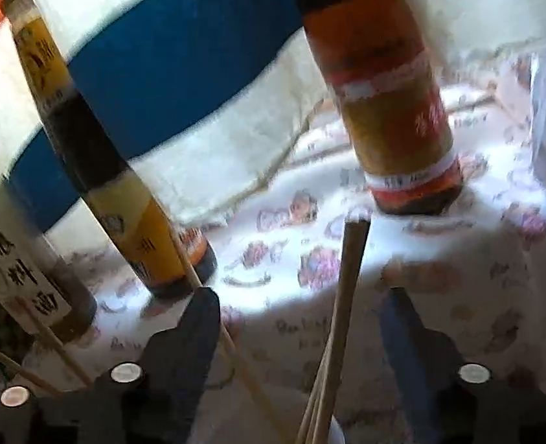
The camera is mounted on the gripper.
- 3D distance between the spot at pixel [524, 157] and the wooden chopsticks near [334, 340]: 179 mm
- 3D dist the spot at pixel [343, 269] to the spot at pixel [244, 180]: 65 mm
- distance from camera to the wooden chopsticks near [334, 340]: 175 mm
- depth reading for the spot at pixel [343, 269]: 169 mm
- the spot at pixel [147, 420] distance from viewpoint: 71 mm
